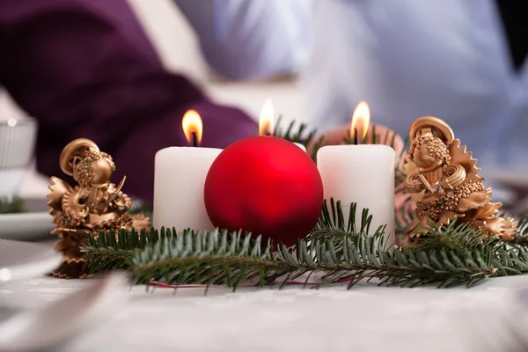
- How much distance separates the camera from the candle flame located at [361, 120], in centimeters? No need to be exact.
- 54 centimeters.
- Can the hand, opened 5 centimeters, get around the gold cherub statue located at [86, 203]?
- No.
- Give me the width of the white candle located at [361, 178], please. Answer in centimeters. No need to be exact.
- 5 centimeters.
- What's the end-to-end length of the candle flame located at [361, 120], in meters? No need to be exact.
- 0.02 meters.
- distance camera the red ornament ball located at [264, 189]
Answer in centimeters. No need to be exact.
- 46 centimeters.
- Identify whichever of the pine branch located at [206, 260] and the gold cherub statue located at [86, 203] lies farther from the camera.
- The gold cherub statue.
